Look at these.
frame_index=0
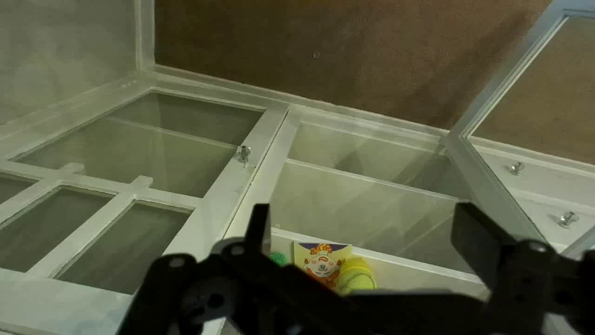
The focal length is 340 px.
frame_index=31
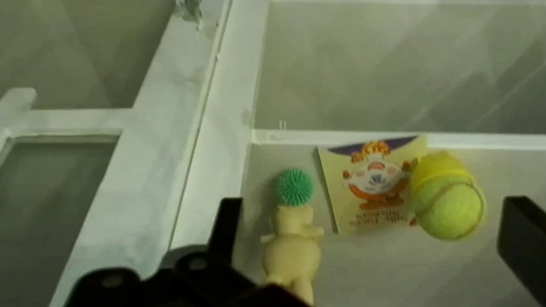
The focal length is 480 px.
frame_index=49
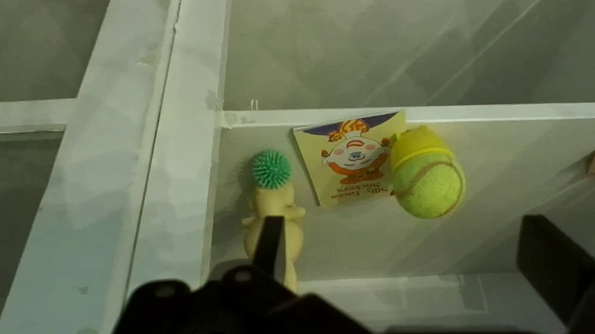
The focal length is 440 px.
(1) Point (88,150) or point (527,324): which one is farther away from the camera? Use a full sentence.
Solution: Of the pair point (88,150) and point (527,324), the one farther out is point (527,324).
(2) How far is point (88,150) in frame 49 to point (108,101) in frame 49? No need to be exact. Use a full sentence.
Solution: Point (88,150) in frame 49 and point (108,101) in frame 49 are 48 millimetres apart.
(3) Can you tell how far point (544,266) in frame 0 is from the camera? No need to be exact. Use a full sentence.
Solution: Seen from the camera, point (544,266) in frame 0 lies at a depth of 104 millimetres.
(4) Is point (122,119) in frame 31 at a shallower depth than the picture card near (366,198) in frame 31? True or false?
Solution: true
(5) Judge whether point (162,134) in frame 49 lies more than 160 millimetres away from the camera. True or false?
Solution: true
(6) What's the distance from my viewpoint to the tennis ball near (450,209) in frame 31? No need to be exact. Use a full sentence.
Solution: The z-distance from the camera to the tennis ball near (450,209) in frame 31 is 409 millimetres.
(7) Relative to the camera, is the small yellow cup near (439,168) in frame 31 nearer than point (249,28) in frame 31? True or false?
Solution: true
